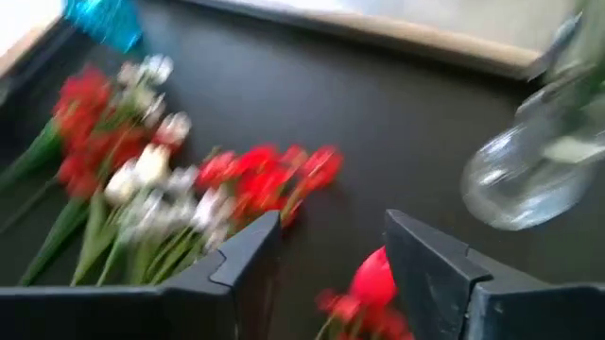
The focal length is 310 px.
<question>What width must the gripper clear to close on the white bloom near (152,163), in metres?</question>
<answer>0.035 meters.</answer>
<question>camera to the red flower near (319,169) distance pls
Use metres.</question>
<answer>0.307 meters.</answer>
